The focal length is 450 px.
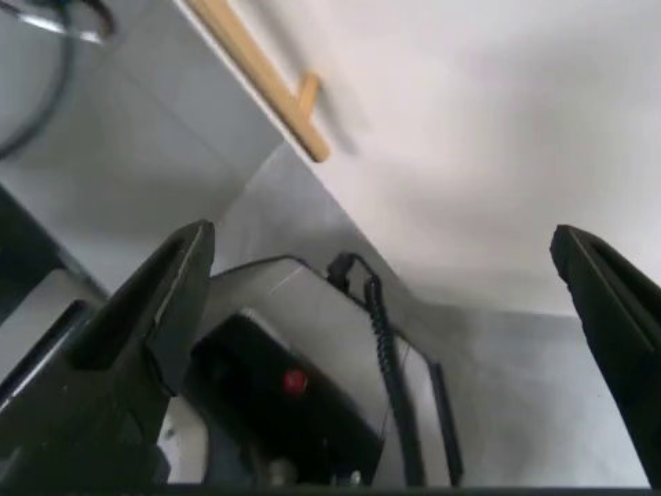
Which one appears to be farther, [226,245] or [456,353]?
[226,245]

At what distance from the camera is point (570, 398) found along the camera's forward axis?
25.25 inches

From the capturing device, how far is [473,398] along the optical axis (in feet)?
2.269

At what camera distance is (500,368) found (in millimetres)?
691

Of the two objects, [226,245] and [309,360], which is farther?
[226,245]

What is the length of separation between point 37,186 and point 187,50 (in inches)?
12.53

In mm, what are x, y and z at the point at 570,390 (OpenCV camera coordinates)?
(353, 209, 645)

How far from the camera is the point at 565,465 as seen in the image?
2.027 ft

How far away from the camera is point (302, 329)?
694 mm

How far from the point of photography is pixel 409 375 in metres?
0.649

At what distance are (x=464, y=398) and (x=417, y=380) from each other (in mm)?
105

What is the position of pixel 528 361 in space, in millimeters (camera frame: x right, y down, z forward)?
(304, 174, 680)

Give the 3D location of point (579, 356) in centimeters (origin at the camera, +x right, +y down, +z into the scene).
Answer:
(37.1, 16.1, 65.6)

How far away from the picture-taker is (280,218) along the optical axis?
3.105 ft

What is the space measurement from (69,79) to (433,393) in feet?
2.264

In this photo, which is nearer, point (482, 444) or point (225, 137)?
point (482, 444)

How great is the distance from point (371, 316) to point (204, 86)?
1.628ft

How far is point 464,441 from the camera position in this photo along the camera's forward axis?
0.676 metres

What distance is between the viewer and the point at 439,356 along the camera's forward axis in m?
0.731

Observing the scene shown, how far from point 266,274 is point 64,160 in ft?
1.179

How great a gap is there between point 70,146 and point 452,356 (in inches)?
26.88
